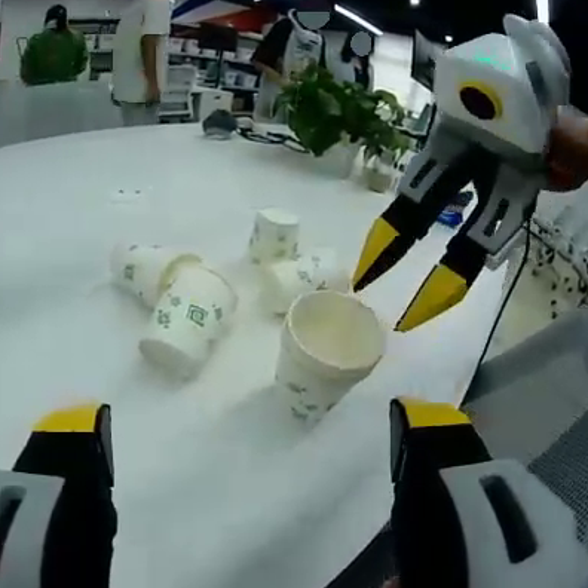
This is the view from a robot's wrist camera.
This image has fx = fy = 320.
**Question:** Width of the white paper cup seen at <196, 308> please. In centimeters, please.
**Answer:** 5.9 centimetres.

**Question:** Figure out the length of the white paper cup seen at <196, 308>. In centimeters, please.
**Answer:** 9.9 centimetres.

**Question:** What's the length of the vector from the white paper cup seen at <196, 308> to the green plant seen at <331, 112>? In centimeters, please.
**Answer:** 66.9 centimetres.

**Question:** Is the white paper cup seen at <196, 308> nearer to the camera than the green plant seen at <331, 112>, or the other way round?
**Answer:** The white paper cup.

